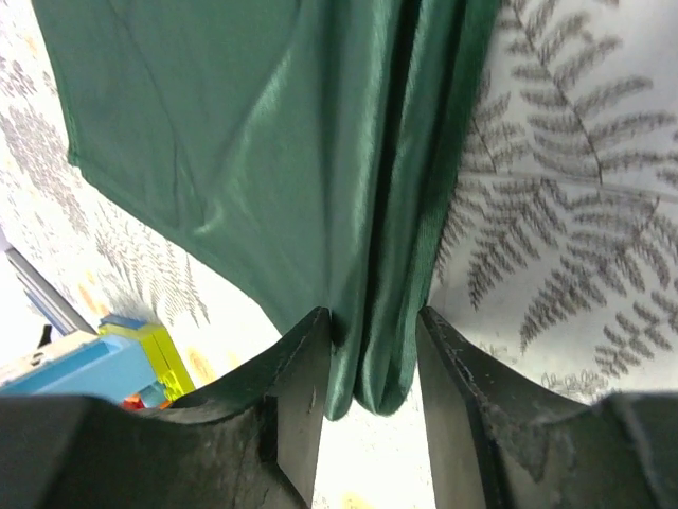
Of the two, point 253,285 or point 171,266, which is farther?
point 171,266

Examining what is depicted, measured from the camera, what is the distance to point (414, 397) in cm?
17.2

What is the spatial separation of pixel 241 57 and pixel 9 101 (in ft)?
1.004

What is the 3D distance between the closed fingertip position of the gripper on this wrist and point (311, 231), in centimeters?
3.8

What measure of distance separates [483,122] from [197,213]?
15.0 cm

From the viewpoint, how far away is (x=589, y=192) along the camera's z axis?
3.83 inches

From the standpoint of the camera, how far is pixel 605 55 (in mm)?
85

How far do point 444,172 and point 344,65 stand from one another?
40mm

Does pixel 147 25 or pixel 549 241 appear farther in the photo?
pixel 147 25

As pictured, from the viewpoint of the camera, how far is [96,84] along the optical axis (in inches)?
9.40

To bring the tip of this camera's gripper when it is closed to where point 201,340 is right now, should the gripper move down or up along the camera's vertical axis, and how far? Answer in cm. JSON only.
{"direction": "down", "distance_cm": 3.6}

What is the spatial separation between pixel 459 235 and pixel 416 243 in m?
0.013

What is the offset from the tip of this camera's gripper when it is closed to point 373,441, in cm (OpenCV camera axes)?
(0.4, 6.5, 5.9)

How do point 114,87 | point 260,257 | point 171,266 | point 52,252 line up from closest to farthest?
point 260,257 < point 114,87 < point 171,266 < point 52,252

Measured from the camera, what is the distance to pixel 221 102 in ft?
0.562

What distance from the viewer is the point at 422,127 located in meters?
0.114

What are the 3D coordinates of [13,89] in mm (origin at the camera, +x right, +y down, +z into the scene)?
(-232, -118, 346)

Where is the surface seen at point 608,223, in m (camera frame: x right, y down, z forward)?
(0.060, -0.007, 0.097)

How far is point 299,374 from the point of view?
0.093 m

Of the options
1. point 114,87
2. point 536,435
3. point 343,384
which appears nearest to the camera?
point 536,435

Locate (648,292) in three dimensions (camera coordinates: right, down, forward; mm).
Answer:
(70, 8, 97)

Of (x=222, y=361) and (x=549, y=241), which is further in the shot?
(x=222, y=361)

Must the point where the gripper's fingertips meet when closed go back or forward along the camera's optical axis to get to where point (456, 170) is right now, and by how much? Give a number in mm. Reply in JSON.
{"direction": "back", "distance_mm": 31}

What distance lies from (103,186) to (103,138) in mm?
41

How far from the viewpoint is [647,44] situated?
79mm

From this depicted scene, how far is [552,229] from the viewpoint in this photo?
0.107 metres

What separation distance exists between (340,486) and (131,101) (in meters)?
0.224
